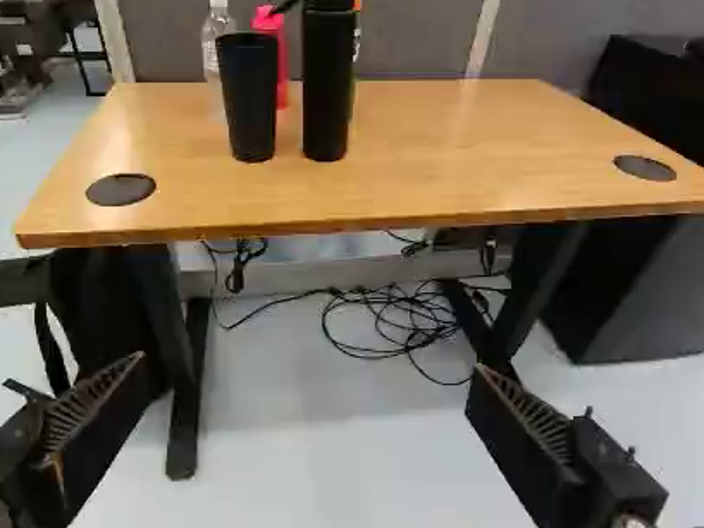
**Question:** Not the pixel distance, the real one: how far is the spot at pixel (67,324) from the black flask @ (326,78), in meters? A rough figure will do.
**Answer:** ~0.75 m

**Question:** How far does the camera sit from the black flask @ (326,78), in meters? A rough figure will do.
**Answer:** ~0.58 m

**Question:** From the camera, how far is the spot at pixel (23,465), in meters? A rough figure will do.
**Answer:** ~0.10 m

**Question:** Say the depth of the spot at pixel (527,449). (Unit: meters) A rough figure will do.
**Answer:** ~0.14 m

